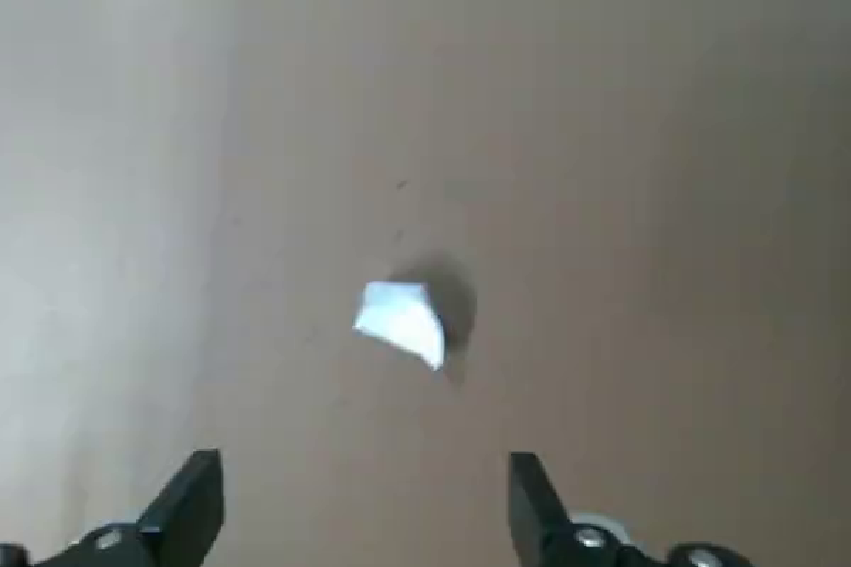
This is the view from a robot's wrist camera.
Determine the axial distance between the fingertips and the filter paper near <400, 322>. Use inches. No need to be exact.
around 9 inches
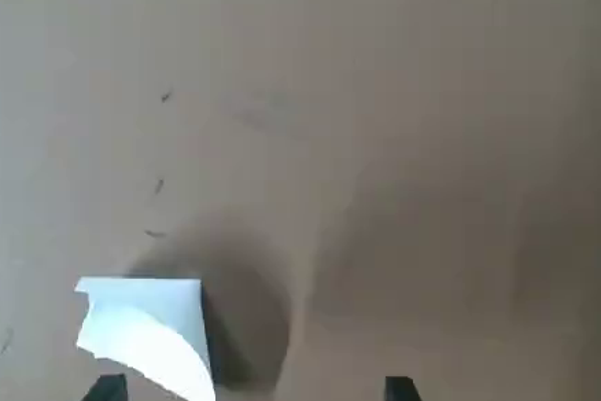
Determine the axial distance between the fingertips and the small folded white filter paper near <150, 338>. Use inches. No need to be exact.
around 2 inches
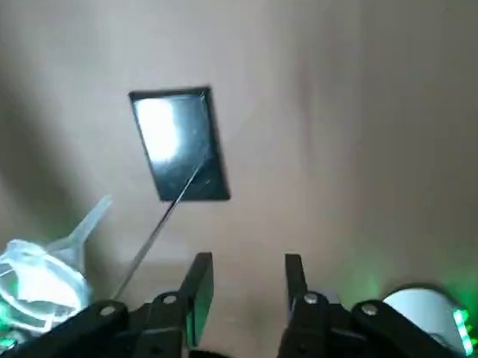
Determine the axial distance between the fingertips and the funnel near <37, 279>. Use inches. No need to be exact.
around 3 inches
